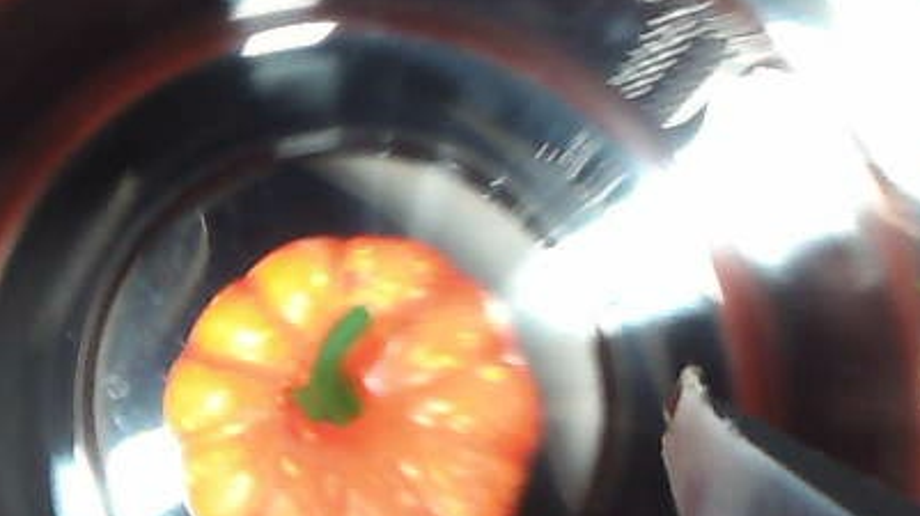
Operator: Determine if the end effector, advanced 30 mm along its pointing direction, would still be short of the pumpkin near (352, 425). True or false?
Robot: true
